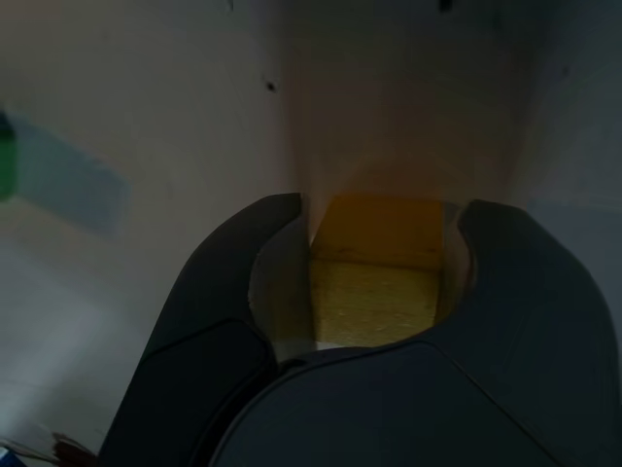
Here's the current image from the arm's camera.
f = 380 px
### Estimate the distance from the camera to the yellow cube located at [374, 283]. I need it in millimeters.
111 mm

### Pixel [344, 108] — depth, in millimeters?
127 mm

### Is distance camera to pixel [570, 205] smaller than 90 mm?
no

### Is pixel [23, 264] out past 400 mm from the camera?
no

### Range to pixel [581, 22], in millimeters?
98 mm

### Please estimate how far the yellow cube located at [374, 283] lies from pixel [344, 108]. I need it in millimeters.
59 mm

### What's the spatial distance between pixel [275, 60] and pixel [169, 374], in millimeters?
101 mm

